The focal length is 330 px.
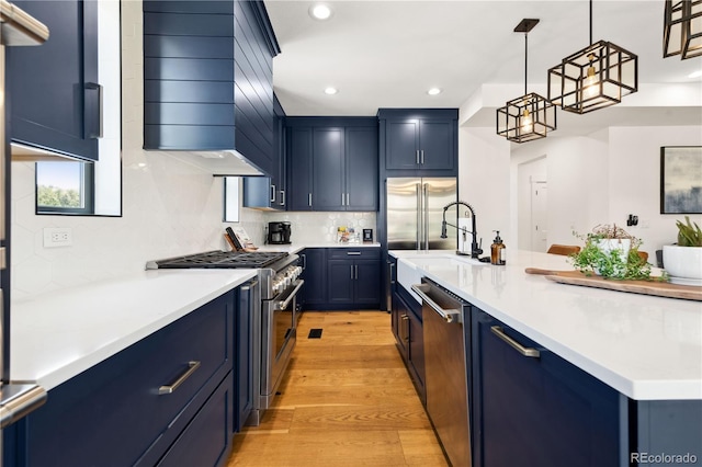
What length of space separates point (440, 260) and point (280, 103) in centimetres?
295

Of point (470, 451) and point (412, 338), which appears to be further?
point (412, 338)

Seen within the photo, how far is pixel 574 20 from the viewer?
256cm

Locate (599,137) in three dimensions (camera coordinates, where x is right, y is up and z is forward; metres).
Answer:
(3.48, 1.35, 4.68)

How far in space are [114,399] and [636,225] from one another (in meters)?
5.71

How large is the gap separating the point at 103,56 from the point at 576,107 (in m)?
2.58

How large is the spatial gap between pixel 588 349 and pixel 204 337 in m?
1.19

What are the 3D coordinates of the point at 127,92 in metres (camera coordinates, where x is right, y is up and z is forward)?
(-1.17, 0.74, 1.75)

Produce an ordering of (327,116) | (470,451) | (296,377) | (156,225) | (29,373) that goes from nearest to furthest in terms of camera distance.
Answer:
(29,373), (470,451), (156,225), (296,377), (327,116)

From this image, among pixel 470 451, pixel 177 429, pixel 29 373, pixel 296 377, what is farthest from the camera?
pixel 296 377

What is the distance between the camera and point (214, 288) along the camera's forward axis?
4.28ft

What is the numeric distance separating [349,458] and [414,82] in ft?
11.4

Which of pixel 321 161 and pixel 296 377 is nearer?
pixel 296 377

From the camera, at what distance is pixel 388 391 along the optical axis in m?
2.26

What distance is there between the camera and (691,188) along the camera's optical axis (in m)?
4.37

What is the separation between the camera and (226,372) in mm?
1512

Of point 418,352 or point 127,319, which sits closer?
point 127,319

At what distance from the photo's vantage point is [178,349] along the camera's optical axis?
1035 millimetres

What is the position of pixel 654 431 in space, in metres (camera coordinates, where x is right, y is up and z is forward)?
(0.49, -0.32, 0.54)

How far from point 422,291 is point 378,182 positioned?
3030 mm

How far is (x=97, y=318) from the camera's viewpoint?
87cm

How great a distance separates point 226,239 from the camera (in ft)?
9.86

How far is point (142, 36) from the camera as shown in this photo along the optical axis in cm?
182
